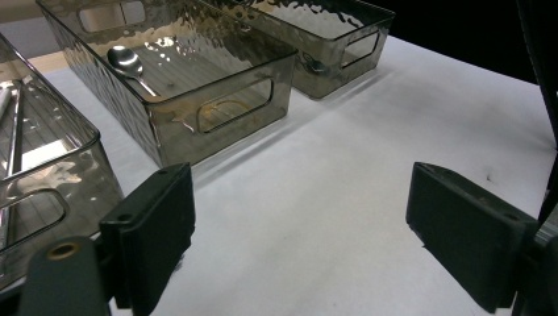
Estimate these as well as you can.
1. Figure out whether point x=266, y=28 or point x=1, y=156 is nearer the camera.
point x=1, y=156
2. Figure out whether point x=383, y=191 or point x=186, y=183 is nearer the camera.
point x=186, y=183
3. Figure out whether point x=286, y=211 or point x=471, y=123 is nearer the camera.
point x=286, y=211
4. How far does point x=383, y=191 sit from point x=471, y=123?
about 18.3 cm
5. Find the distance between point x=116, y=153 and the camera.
about 26.3 cm
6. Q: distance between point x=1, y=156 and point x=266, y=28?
about 29.2 cm
